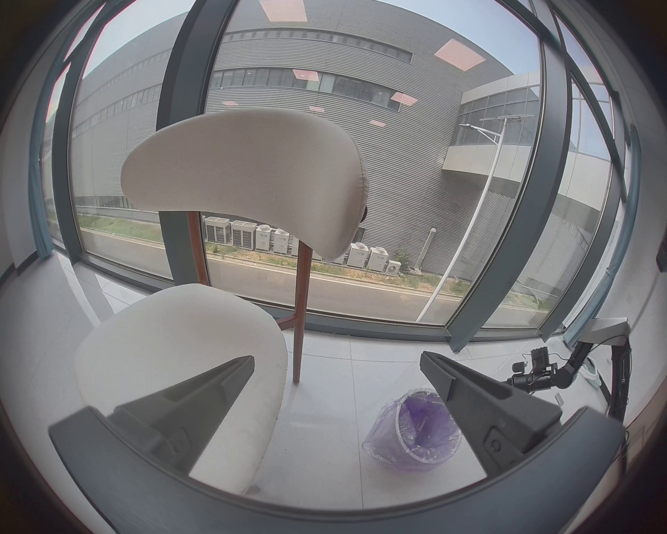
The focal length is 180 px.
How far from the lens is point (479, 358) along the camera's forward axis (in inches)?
33.39

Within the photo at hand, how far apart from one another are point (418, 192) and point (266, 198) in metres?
0.608

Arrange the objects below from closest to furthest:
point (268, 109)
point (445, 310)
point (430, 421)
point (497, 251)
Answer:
point (268, 109) < point (430, 421) < point (497, 251) < point (445, 310)

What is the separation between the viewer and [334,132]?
177 millimetres

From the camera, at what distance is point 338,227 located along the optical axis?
181mm

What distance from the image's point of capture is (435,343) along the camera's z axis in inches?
35.76

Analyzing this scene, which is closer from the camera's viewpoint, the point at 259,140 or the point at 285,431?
the point at 259,140

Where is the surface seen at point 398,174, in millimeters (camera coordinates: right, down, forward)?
(243, -349, 603)

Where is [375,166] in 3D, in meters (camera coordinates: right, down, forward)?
(0.152, -0.369, 0.592)

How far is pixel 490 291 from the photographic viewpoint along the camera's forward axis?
2.365 feet

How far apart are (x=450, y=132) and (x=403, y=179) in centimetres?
26.8

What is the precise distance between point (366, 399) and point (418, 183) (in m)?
0.860

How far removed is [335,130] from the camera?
0.177 meters

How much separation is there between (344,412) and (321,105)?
1075 millimetres

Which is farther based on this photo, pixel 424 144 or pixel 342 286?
pixel 342 286

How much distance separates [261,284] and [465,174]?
40.81 inches

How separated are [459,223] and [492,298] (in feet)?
1.361

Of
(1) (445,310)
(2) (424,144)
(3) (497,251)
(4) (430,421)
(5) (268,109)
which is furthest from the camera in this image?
(1) (445,310)

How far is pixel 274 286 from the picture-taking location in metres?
0.867

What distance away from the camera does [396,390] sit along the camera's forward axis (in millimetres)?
651

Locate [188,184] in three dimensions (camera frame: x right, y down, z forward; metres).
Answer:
(-0.253, -0.148, 0.245)

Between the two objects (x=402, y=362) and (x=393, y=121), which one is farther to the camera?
(x=402, y=362)

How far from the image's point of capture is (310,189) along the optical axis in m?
0.211
